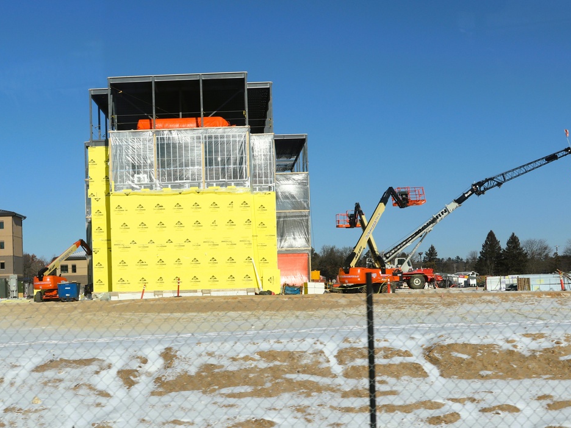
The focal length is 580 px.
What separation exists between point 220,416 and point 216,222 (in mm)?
28241

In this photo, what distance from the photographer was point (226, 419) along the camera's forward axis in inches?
292

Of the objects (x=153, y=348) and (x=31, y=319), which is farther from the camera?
(x=31, y=319)

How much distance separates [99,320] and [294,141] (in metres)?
32.8

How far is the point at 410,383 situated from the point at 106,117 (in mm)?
36407

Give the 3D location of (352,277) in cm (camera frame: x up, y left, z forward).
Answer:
(-390, -412, 3542)

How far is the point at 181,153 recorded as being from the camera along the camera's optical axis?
3616 centimetres

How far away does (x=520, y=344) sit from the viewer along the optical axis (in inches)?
413

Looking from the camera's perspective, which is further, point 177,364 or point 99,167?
point 99,167

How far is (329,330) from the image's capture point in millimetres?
12473

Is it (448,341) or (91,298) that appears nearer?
(448,341)

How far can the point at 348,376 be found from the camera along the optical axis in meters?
9.19

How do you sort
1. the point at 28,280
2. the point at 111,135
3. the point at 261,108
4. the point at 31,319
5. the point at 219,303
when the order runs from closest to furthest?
the point at 31,319 → the point at 219,303 → the point at 111,135 → the point at 261,108 → the point at 28,280

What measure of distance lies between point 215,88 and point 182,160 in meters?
6.20

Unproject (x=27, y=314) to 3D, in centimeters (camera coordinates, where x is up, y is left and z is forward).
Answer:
(-381, 975, 2179)

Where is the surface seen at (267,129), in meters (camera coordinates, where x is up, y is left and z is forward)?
(6.20, 1.32, 42.43)

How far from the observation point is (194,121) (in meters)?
38.0

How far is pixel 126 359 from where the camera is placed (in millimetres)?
9310

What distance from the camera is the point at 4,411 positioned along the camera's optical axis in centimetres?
771

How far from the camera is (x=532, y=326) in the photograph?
12053 mm

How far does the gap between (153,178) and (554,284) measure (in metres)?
28.1

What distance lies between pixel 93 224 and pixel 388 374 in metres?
30.9

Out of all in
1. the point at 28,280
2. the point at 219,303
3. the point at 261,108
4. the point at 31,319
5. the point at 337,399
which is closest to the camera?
the point at 337,399
